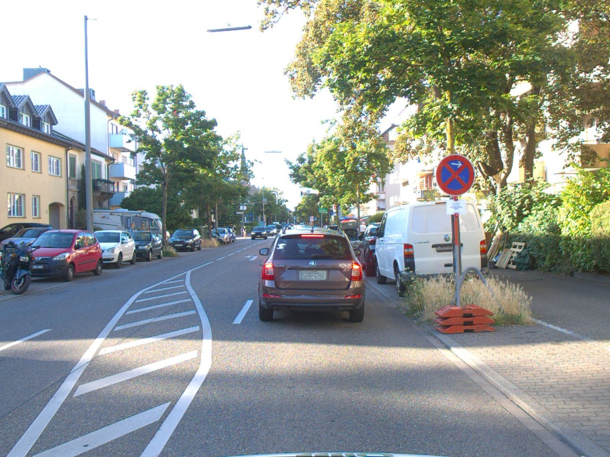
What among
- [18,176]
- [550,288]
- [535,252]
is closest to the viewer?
[550,288]

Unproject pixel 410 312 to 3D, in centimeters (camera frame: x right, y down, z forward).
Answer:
(187, 142, 1087)

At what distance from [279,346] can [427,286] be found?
12.4 ft

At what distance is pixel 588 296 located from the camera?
12.0 metres

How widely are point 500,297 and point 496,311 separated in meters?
0.25

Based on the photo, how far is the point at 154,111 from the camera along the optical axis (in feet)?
108

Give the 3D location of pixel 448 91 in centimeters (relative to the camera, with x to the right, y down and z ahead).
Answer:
(243, -221, 1036)

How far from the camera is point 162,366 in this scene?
6.79m

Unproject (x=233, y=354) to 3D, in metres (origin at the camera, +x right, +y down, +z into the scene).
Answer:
(-0.87, 1.46, 7.46)

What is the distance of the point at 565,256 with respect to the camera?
53.3ft

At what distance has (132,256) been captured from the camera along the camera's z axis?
89.2 feet

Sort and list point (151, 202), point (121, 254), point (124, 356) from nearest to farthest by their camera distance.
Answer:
1. point (124, 356)
2. point (121, 254)
3. point (151, 202)

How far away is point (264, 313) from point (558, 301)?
5.62 metres

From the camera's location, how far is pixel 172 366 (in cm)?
685

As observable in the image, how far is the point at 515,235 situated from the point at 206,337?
1316 centimetres

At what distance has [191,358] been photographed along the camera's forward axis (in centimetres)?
726

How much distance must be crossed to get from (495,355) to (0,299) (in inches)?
471

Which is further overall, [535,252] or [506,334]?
[535,252]

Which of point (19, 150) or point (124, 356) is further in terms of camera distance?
point (19, 150)

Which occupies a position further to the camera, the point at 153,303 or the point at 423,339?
the point at 153,303

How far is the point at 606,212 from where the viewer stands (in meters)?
13.4

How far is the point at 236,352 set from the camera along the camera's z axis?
24.9 feet

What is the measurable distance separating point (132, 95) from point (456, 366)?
99.9 feet
